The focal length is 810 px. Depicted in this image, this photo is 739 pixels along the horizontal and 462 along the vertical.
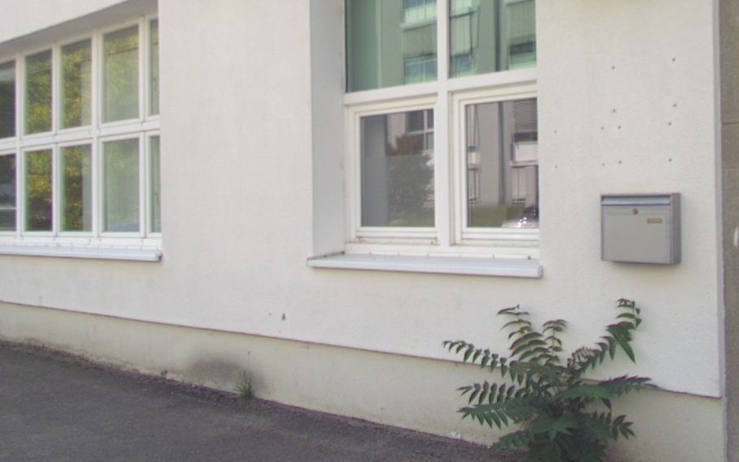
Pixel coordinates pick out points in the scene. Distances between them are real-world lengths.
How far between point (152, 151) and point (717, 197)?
510cm

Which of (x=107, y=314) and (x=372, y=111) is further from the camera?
(x=107, y=314)

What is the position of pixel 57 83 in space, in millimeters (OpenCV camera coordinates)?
(-3894, -1809, 10165)

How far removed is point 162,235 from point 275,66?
224 cm

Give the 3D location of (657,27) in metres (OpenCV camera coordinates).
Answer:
(1.37, -0.94, 3.78)

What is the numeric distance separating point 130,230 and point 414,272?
13.9 ft

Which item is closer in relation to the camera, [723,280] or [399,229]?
[723,280]

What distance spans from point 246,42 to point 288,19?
0.45 metres

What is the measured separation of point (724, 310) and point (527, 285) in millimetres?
1026

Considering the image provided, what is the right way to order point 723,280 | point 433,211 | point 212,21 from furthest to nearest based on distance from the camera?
point 212,21 → point 433,211 → point 723,280

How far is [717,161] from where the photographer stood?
11.9 feet

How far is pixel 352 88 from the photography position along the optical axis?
18.5 feet

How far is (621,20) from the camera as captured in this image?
3.91 meters

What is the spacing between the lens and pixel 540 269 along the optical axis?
4.55m

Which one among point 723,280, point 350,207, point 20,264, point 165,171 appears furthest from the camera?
point 20,264

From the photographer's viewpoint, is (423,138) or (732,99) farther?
(423,138)

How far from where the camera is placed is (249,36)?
580 centimetres

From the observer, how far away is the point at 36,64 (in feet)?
29.9

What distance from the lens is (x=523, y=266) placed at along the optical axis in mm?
4585

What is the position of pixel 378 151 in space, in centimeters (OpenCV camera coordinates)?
(7, -56, 588)

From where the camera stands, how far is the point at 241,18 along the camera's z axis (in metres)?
5.84

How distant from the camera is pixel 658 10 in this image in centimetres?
378

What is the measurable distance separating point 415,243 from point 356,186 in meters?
0.66
